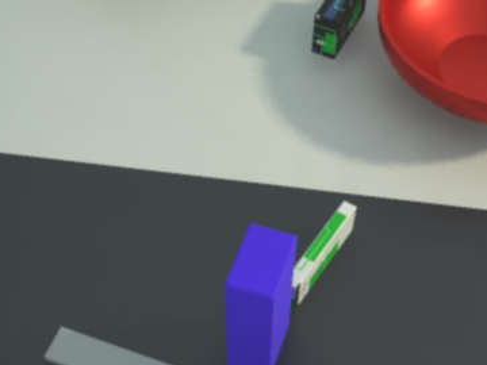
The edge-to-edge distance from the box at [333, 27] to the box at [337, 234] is 15 cm.
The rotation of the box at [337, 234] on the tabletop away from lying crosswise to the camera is 56 deg.
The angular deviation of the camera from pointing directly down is 38 deg.
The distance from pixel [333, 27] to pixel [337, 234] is 18 cm.
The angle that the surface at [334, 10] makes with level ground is 1 deg.
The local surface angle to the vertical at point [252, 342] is 0 deg.
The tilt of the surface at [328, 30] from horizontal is 90 deg.
